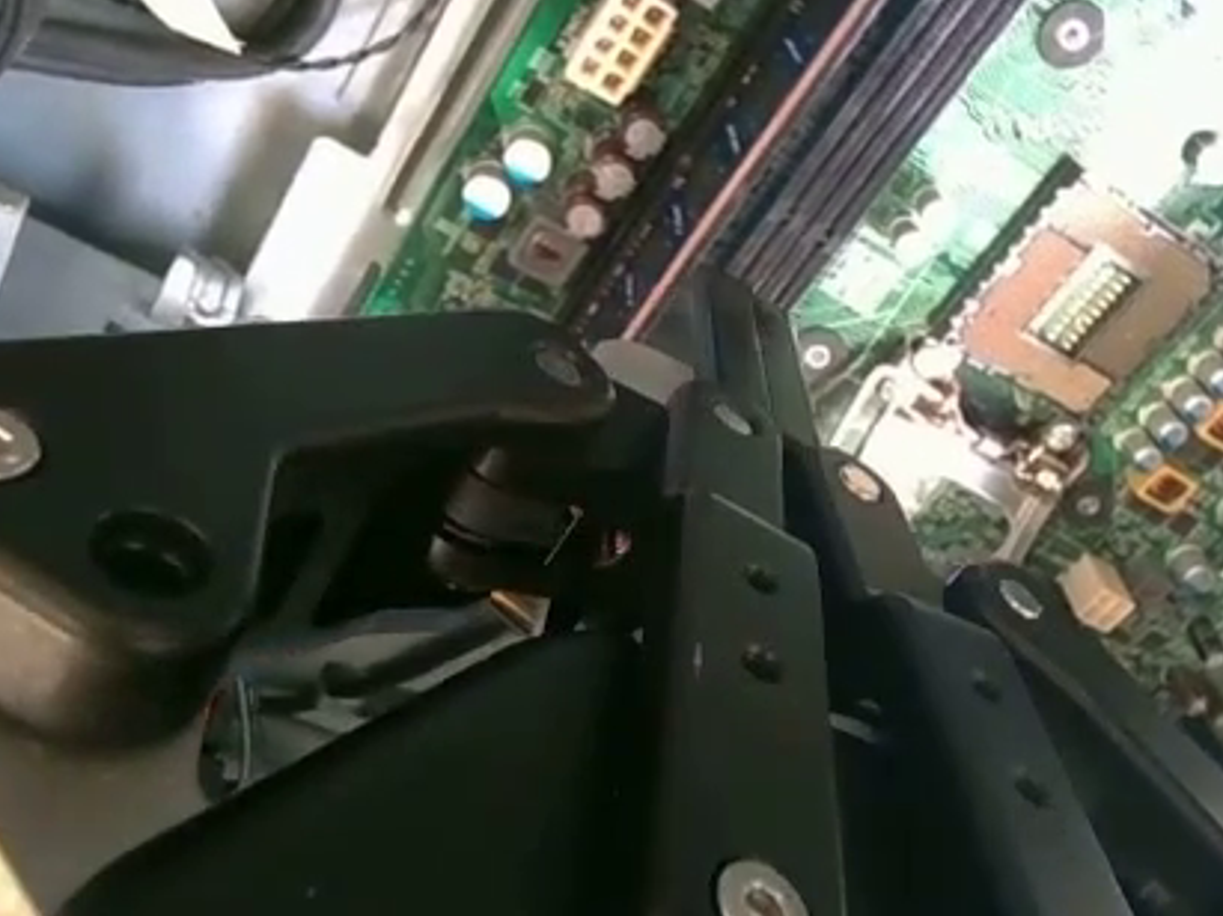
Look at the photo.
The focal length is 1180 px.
Question: If each half of the frame held a separate inventory, which half's inventory, right or left, would be missing the square processor socket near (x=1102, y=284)?
Answer: left

Question: Is it false that the square processor socket sits right of the photo's centre?
Answer: no

